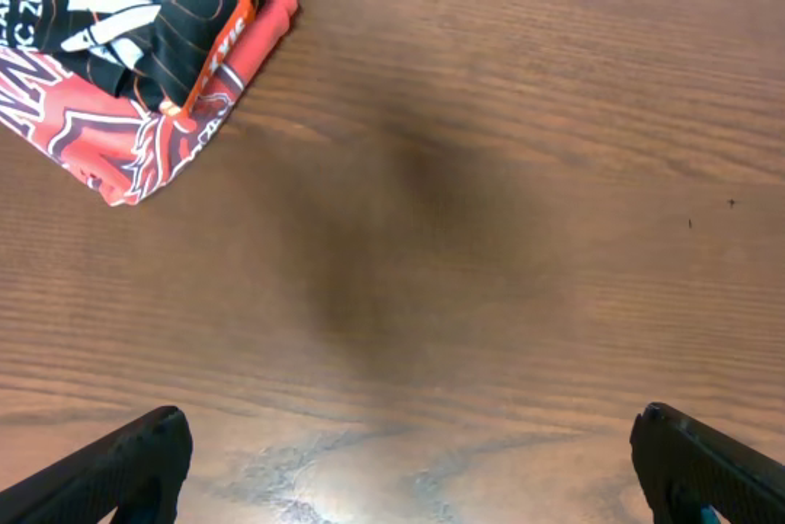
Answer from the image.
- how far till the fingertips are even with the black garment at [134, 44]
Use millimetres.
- 198 mm
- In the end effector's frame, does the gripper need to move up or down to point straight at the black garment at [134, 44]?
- up
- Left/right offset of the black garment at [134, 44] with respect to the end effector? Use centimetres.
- left: 14.6 cm
